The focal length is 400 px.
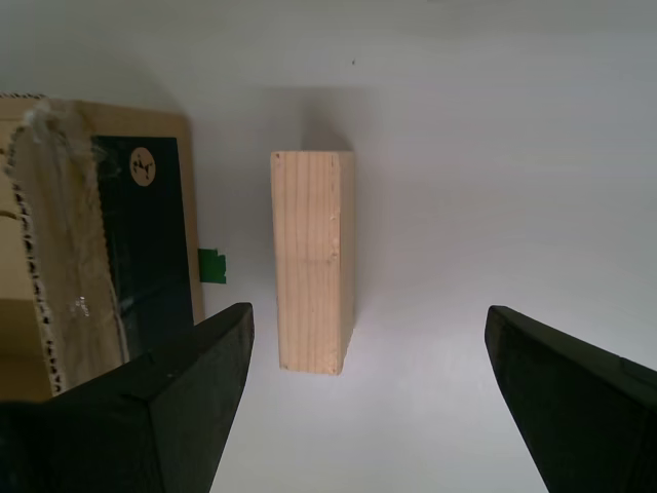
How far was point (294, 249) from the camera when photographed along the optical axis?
0.692ft

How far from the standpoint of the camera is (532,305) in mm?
261

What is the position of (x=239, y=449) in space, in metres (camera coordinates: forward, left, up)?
(0.332, 0.081, -0.168)

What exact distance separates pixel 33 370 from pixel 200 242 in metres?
0.18

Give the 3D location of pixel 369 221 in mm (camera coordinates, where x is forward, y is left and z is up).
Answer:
(268, -22, 18)

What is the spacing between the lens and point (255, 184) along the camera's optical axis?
0.898 ft

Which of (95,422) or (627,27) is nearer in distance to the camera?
(95,422)

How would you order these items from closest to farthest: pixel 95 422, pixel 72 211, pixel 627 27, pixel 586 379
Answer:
pixel 95 422 → pixel 586 379 → pixel 72 211 → pixel 627 27

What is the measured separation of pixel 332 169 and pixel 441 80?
98mm

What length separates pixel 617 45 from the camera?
21.7 cm

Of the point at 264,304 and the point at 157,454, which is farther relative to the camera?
the point at 264,304

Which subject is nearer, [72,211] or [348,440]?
[72,211]

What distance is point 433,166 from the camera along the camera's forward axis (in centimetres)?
25.1

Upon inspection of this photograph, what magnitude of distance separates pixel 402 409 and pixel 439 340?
63 millimetres

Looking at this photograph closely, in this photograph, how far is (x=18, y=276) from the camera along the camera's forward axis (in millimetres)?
312

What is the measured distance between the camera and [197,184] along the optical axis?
0.916 ft

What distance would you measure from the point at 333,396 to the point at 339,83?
0.22 m

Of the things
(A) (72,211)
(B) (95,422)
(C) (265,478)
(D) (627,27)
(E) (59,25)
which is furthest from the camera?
(C) (265,478)

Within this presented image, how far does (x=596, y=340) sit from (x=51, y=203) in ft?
1.02

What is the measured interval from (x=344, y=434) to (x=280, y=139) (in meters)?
0.23

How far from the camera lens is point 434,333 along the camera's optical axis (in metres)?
0.28

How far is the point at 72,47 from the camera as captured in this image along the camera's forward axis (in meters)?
0.27

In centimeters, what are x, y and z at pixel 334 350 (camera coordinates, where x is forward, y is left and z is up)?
(22.1, 0.1, -5.7)
